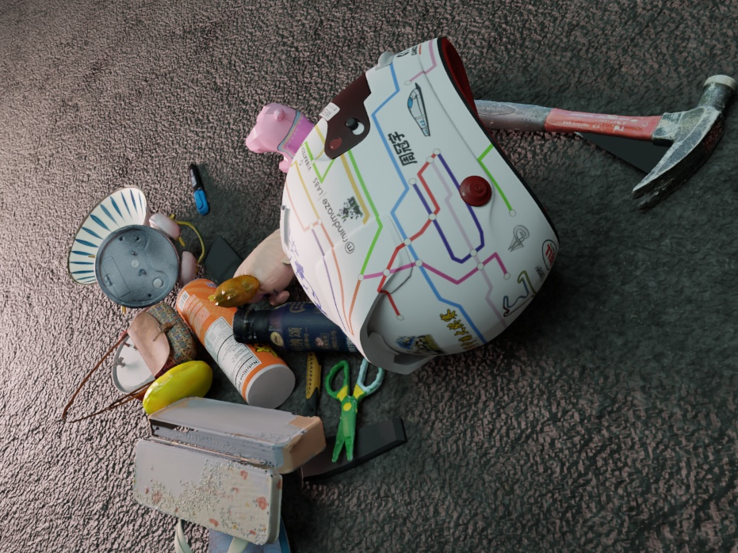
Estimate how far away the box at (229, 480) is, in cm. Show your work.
Opposite edges: (151, 414), (304, 463)
True size across the line of sight ≈ 17.2 cm
Apparent size = sqrt((304 - 151)^2 + (463 - 414)^2) = 161 px
Focal length ≈ 730 px
Distance from the camera = focal length * true size / apparent size = 730 * 17.2 / 161 = 78.0 cm
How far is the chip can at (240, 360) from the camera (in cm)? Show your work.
Opposite edges: (184, 285), (282, 402)
True size across the line of sight ≈ 18.9 cm
Apparent size = sqrt((282 - 184)^2 + (402 - 285)^2) = 153 px
Distance from the camera = focal length * true size / apparent size = 730 * 18.9 / 153 = 90.2 cm
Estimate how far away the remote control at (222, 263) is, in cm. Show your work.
Opposite edges: (225, 240), (204, 277)
True size across the line of sight ≈ 5.8 cm
Apparent size = sqrt((225 - 204)^2 + (277 - 240)^2) = 43 px
Distance from the camera = focal length * true size / apparent size = 730 * 5.8 / 43 = 98.5 cm
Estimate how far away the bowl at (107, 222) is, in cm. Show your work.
Opposite edges: (142, 192), (70, 274)
True size across the line of sight ≈ 17.4 cm
Apparent size = sqrt((142 - 70)^2 + (274 - 192)^2) = 109 px
Distance from the camera = focal length * true size / apparent size = 730 * 17.4 / 109 = 116.5 cm
